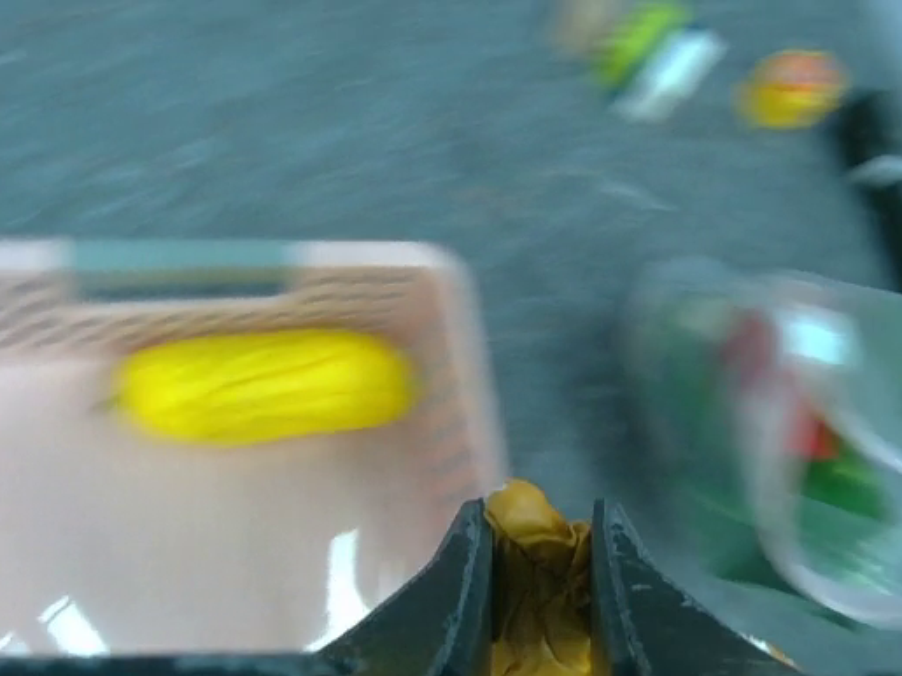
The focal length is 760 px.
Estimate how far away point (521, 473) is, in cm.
40.5
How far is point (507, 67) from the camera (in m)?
0.467
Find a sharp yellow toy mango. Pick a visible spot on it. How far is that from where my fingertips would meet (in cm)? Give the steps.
Where the fingertips would meet: pixel (547, 517), depth ~ 14.9 cm
Sharp yellow toy mango: pixel (237, 389), depth ~ 30.6 cm
Ahead = object depth - fingertip depth = 30.6 - 14.9 = 15.7 cm
Right of the fingertips ~ -12.8 cm
Down from the fingertips ~ -3.2 cm
Distance = sqrt(ahead**2 + right**2 + down**2) = sqrt(15.7**2 + (-12.8)**2 + (-3.2)**2) = 20.5 cm
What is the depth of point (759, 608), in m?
0.455
